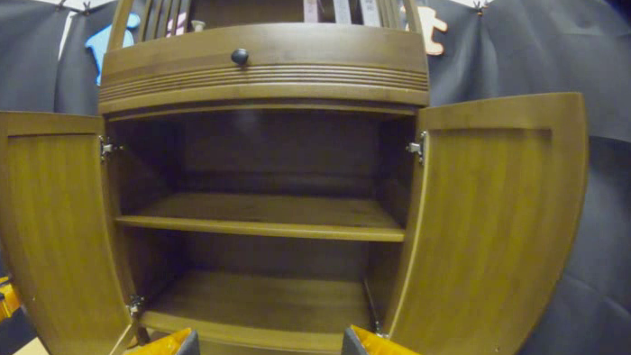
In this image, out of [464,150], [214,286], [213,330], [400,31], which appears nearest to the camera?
[464,150]

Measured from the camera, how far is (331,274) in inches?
32.63

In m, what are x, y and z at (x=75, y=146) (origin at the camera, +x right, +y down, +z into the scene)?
(-0.396, -0.081, 0.361)

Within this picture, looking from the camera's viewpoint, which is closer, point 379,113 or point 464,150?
point 464,150

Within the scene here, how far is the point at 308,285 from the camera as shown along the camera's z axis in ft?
2.539

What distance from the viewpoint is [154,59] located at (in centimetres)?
40.9

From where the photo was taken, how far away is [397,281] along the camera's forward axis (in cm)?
46.0

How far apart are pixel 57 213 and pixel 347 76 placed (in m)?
0.518

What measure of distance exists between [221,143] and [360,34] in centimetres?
51.8

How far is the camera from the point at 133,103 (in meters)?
0.413

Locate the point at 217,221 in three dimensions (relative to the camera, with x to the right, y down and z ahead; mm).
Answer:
(-173, 86, 484)

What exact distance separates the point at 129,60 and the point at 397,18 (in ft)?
1.719

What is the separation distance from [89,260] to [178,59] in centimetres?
44.2

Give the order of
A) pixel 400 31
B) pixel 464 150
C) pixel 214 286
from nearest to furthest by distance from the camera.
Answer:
pixel 464 150
pixel 400 31
pixel 214 286

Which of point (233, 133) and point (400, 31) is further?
point (233, 133)

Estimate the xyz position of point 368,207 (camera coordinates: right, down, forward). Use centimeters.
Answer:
(11.8, 7.3, 62.7)

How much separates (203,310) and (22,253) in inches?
18.48

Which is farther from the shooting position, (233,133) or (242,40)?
(233,133)

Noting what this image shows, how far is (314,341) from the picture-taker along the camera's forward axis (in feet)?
1.688

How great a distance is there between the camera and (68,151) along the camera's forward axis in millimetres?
348

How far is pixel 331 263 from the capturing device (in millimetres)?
827

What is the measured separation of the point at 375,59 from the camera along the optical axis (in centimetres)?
41.2

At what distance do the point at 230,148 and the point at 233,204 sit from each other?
0.795 ft
